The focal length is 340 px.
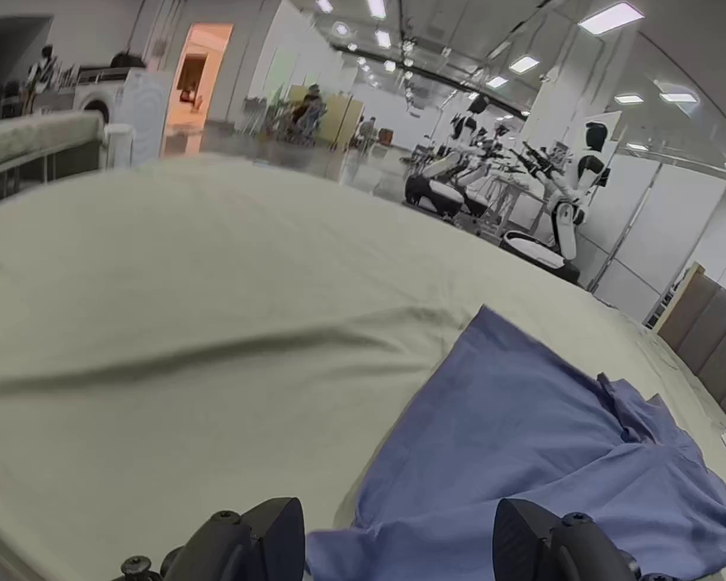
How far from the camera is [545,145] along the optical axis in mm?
5177

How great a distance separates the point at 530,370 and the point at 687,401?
0.640 metres

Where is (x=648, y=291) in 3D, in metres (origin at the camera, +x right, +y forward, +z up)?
(2.525, 2.287, 0.119)

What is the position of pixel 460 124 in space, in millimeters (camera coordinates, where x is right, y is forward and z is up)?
(1049, 3500, 1942)

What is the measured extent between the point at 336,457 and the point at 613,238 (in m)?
4.031

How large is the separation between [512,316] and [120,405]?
55.7 centimetres

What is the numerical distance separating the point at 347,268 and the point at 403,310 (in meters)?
0.115

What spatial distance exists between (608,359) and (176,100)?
8562mm

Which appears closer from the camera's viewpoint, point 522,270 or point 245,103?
point 522,270

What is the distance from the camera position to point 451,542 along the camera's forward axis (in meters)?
0.157

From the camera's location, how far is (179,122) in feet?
20.832

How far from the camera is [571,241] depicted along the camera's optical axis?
8.111 feet

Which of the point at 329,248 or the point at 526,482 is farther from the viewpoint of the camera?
the point at 329,248

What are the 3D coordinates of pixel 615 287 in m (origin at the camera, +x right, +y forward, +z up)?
(2.536, 2.781, 0.143)

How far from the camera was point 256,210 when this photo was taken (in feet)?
2.014

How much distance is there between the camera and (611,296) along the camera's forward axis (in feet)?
9.200

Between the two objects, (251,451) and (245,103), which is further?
(245,103)

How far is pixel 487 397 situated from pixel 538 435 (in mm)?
63

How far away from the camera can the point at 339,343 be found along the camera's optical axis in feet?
1.020

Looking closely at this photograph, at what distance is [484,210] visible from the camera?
16.182ft

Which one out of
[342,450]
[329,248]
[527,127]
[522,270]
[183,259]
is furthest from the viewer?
[527,127]

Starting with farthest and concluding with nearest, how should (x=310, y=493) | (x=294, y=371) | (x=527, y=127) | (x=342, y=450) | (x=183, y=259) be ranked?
(x=527, y=127)
(x=183, y=259)
(x=294, y=371)
(x=342, y=450)
(x=310, y=493)

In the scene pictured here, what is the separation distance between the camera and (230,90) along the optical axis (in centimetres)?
609.1
